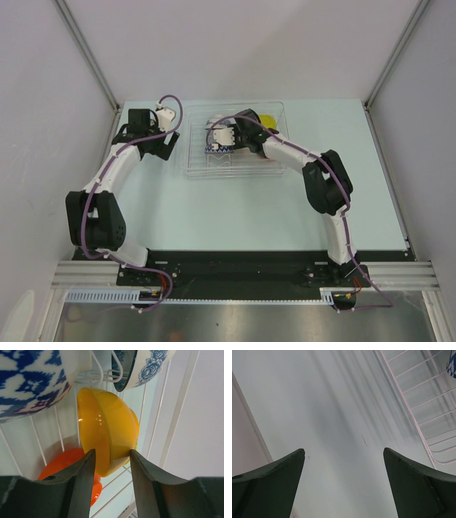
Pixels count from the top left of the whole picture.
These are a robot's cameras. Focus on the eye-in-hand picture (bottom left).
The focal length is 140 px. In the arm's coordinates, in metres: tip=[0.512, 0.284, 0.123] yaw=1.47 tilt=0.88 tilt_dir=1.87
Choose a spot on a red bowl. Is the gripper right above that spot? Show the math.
Red bowl: pixel (63, 458)
Going straight down, the gripper lands at: (112, 450)
Error right in the image ≈ -0.025 m
Error up in the image ≈ -0.043 m
Image right, in the arm's axes = (cos(yaw), sin(yaw)) = (cos(1.47), sin(1.47)) = (0.101, 0.995)
Image up, in the arm's axes = (-sin(yaw), cos(yaw)) = (-0.995, 0.101)
Move = error right · image right + error up · image up = -0.025 · (0.101, 0.995) + (-0.043) · (-0.995, 0.101) = (0.040, -0.029) m
Goal = tip + move = (0.512, 0.284) + (0.040, -0.029) = (0.552, 0.255) m
Distance to move = √(0.040² + (-0.029)²) = 0.049 m
Lined up (within 0.02 m)? 0.049 ≥ 0.02, so no
